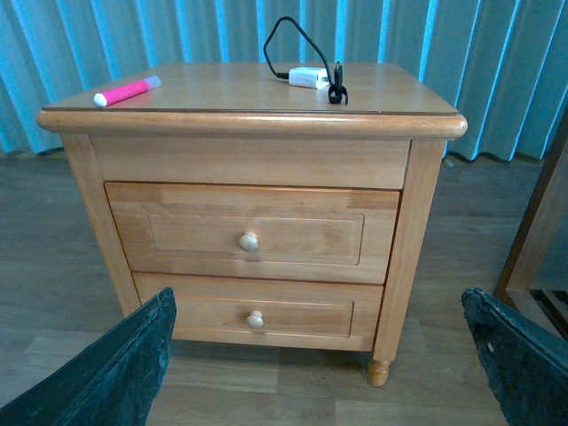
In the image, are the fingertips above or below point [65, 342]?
above

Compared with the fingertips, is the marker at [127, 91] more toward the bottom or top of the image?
top

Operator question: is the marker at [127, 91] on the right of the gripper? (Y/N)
N

